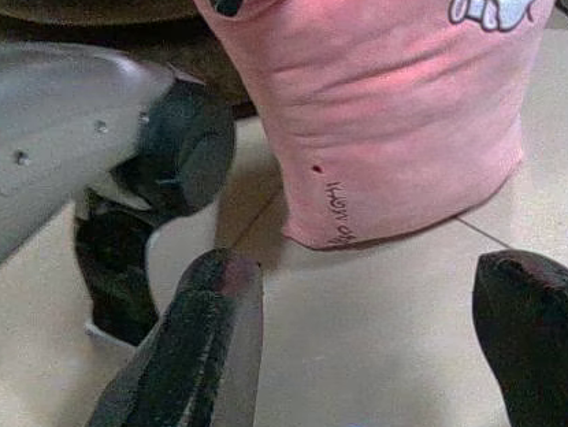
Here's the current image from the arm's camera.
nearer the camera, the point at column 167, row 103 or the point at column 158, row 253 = the point at column 167, row 103
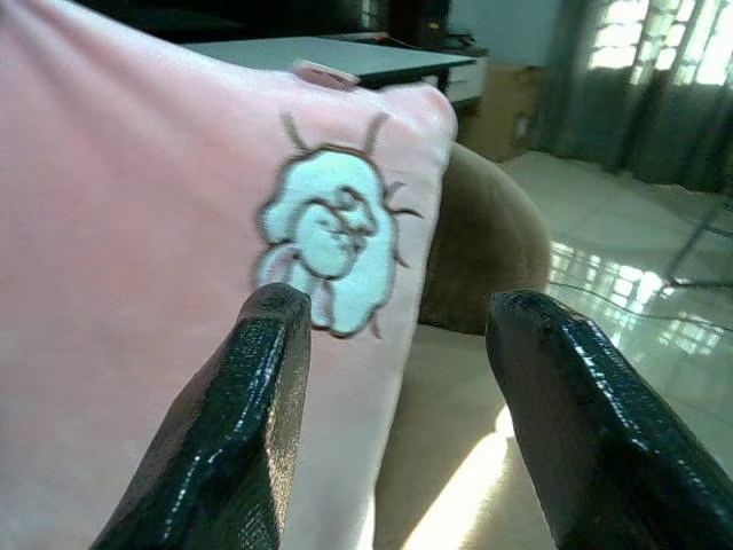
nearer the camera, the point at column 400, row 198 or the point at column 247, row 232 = the point at column 247, row 232
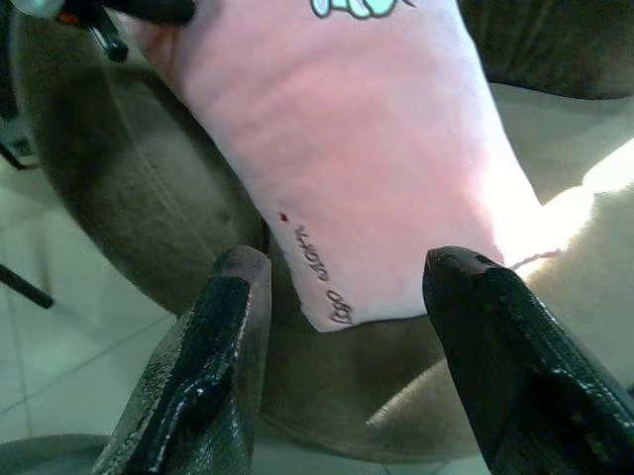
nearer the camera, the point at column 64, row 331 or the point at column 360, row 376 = the point at column 360, row 376
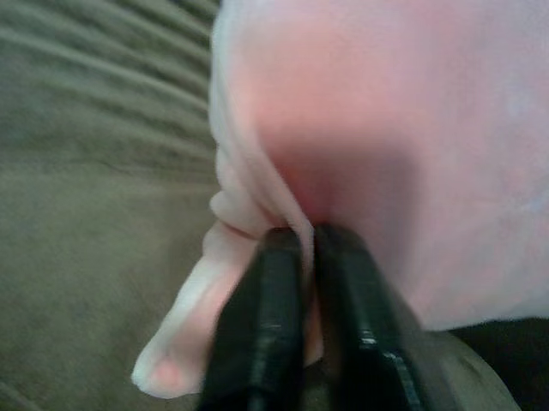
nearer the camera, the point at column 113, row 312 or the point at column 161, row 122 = the point at column 113, row 312
